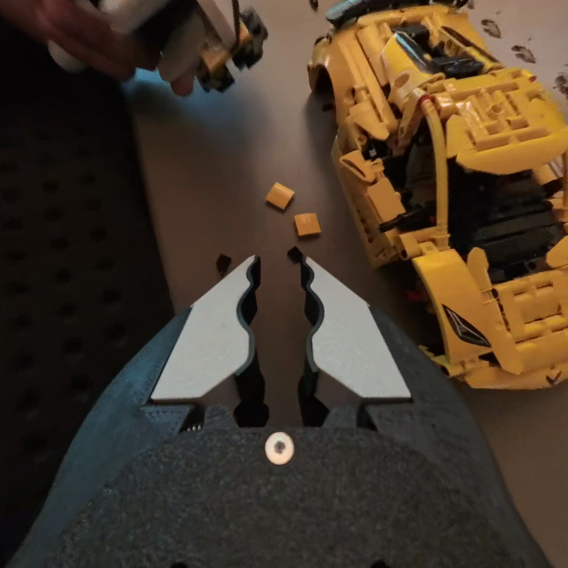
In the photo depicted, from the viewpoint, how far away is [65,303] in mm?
138

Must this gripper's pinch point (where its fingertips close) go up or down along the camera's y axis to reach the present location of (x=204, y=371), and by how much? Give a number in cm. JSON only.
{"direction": "down", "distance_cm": 4.1}

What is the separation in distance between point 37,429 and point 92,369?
3.6 centimetres

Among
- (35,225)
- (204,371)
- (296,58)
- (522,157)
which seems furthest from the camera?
(296,58)

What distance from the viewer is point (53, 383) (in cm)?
12.7

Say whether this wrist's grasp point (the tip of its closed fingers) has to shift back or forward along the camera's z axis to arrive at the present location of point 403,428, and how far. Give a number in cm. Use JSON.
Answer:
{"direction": "back", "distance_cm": 9.6}

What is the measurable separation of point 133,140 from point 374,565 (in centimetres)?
25.9

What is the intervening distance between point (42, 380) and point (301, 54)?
31.6cm

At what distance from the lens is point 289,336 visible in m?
0.158

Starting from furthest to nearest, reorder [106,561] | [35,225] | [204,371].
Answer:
[35,225]
[204,371]
[106,561]

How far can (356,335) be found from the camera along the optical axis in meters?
0.081

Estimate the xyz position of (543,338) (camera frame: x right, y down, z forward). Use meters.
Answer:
(0.135, 0.029, 0.124)

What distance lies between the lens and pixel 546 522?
0.450 ft

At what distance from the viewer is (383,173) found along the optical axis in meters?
0.152

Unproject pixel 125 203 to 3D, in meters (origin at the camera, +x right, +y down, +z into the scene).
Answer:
(-0.107, -0.055, 0.161)

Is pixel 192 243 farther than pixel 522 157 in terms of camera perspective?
Yes

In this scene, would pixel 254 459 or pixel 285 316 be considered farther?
pixel 285 316

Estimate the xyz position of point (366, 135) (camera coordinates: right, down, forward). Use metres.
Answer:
(0.052, -0.095, 0.152)

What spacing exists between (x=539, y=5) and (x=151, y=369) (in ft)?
1.495

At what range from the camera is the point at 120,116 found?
18.6cm

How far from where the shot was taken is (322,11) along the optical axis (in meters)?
0.236

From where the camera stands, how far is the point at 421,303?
167 millimetres

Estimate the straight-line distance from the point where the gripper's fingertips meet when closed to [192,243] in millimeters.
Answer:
70

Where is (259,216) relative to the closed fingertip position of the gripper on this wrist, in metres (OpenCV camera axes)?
(-0.018, -0.035, 0.027)

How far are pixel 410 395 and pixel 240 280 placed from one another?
3.06 inches

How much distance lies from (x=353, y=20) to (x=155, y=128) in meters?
0.167

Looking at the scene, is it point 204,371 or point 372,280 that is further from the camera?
point 372,280
